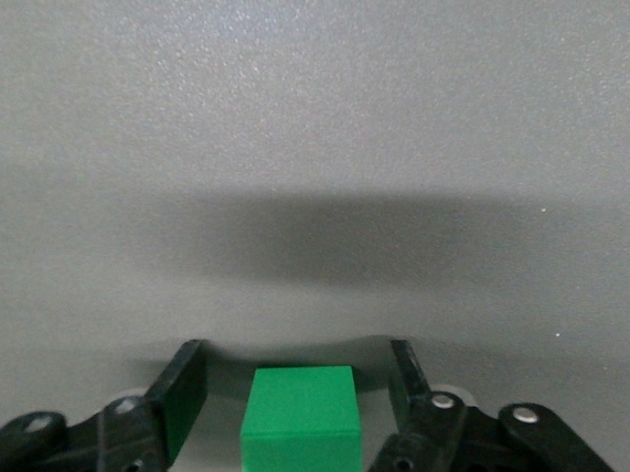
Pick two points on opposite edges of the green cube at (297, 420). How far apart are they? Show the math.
Real span ≈ 3.4 cm
Edges: (243, 420), (360, 420)
Apparent span = 360 - 243 = 117 px
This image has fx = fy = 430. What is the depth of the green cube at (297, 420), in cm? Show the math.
Depth = focal length · real span / apparent span = 430 · 3.4 / 117 = 12.5 cm
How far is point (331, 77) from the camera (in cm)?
13.1
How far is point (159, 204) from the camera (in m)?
0.137
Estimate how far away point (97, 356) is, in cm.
14.6
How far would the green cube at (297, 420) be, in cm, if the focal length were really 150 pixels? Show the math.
Depth = focal length · real span / apparent span = 150 · 3.4 / 117 = 4.4 cm
